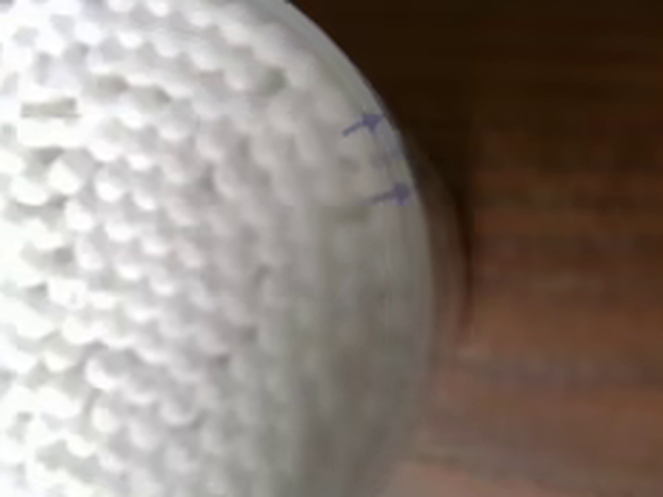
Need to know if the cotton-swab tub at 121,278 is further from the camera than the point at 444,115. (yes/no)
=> No
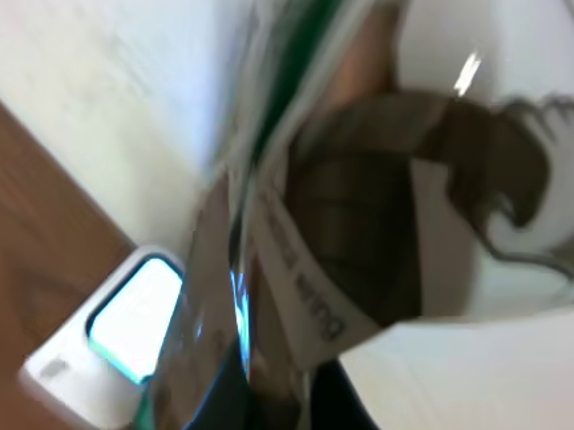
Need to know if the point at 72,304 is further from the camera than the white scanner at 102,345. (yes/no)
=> Yes
